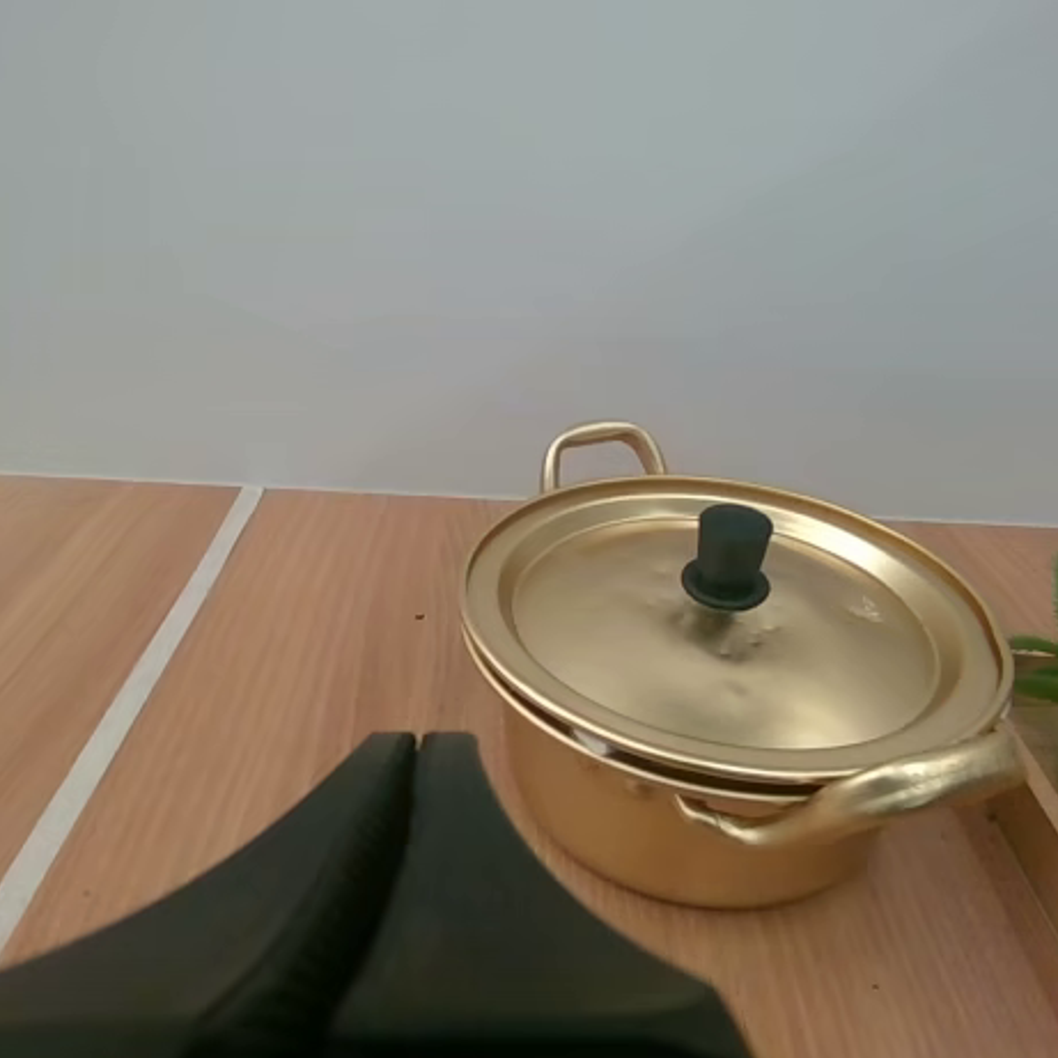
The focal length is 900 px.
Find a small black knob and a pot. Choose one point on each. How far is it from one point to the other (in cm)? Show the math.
Small black knob: pixel (730, 556), depth ≈ 27.2 cm
Pot: pixel (742, 687), depth ≈ 24.9 cm
Offset across the image ≈ 3.6 cm
Depth offset = 27.2 - 24.9 = 2.3 cm
Distance = √(offset across the image² + depth offset²) = √(3.6² + 2.3²) = 4.3 cm
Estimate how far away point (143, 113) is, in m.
0.401
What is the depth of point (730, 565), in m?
0.274
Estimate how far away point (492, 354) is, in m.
0.457
